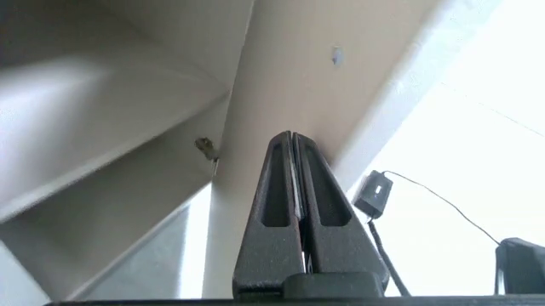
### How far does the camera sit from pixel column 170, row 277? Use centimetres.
Roughly 69.1 cm.

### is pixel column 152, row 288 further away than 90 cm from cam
No

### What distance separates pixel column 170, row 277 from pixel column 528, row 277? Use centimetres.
I'd say 69.7 cm.

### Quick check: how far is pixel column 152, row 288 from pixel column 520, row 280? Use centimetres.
Looks like 70.6 cm.

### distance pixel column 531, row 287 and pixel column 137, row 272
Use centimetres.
It comes to 73.9 cm.

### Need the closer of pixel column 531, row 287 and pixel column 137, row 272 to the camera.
Pixel column 531, row 287 is closest.

